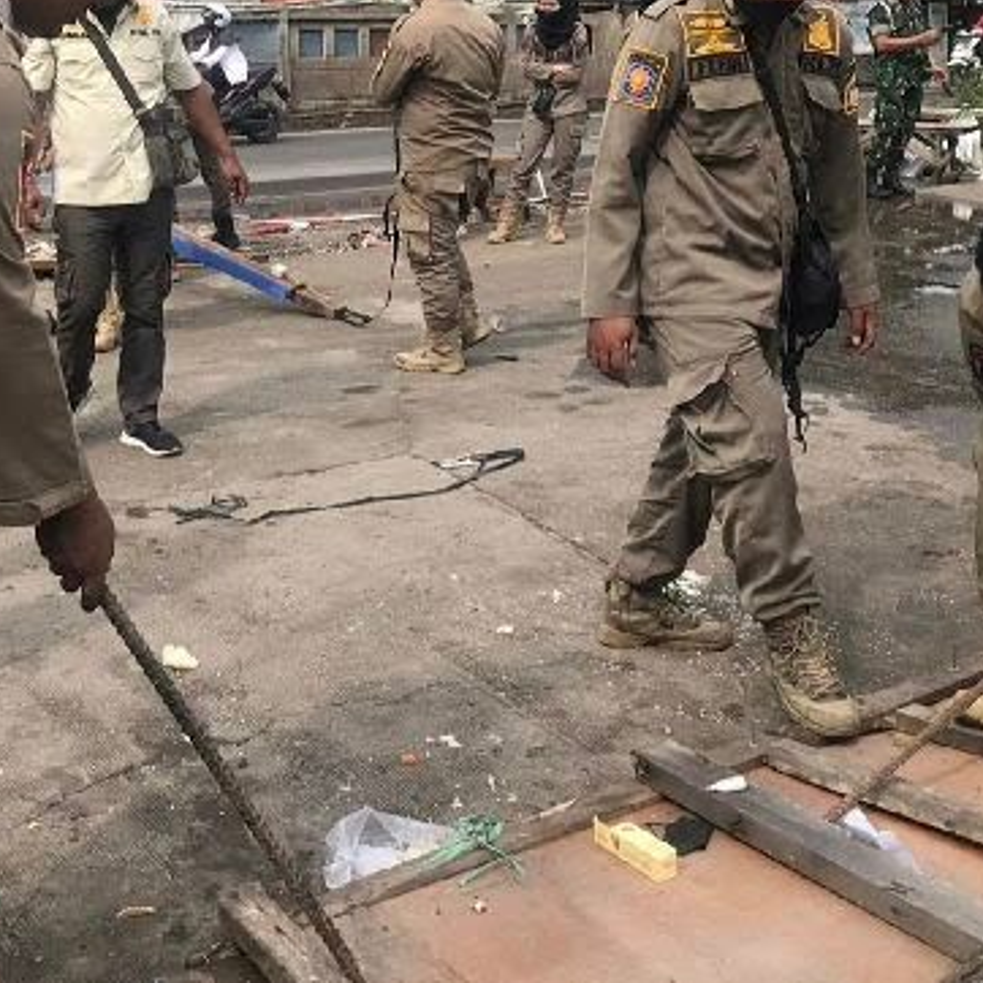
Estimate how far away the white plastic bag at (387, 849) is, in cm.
297.3
